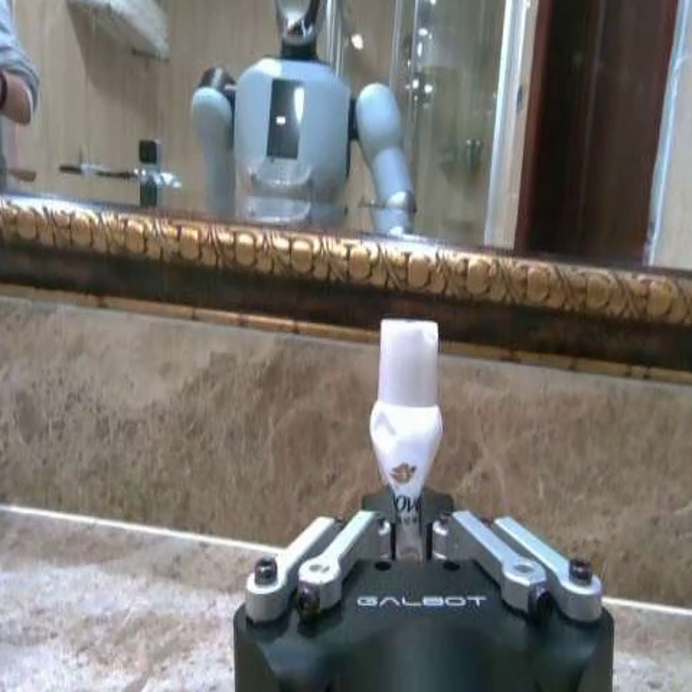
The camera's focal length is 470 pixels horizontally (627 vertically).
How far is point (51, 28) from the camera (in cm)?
189.1
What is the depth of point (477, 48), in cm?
207.2
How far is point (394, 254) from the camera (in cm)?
31.0
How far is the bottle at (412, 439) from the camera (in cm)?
21.4
